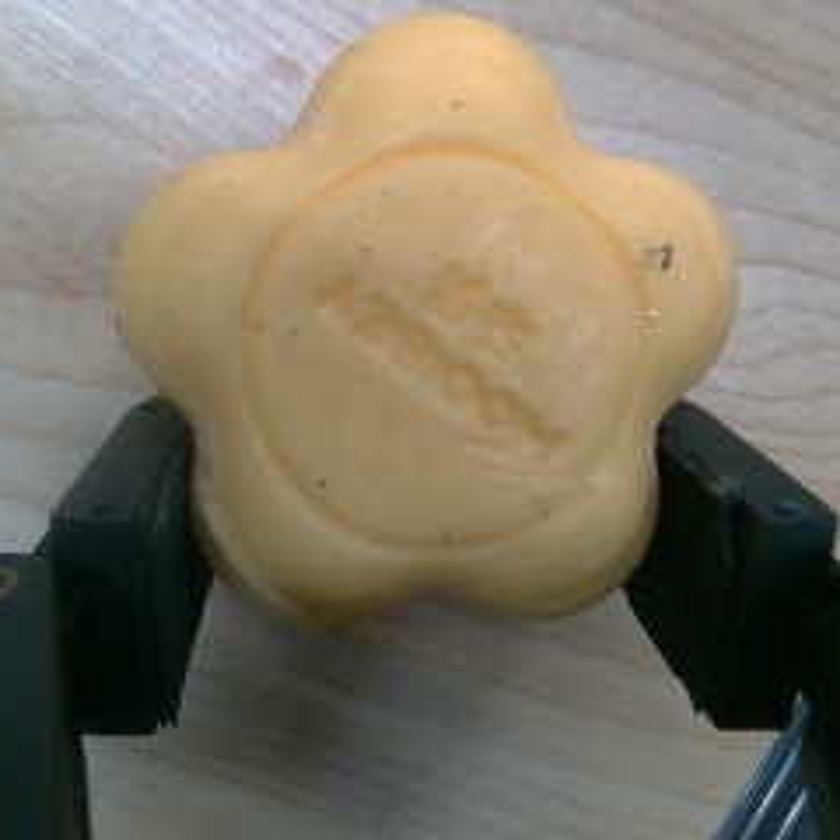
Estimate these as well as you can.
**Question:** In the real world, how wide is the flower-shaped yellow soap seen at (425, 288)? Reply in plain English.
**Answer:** From the image, the width of the flower-shaped yellow soap seen at (425, 288) is estimated at 2.3 in.

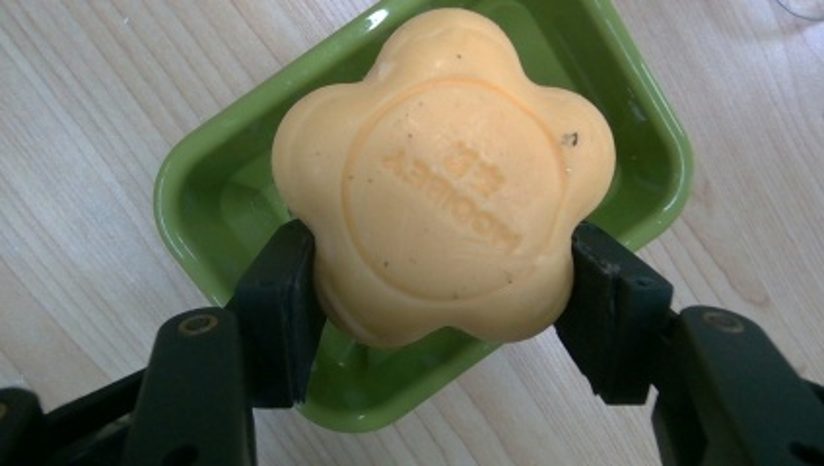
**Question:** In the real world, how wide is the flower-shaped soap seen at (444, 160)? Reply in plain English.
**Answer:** From the image, the width of the flower-shaped soap seen at (444, 160) is estimated at 2.4 in.

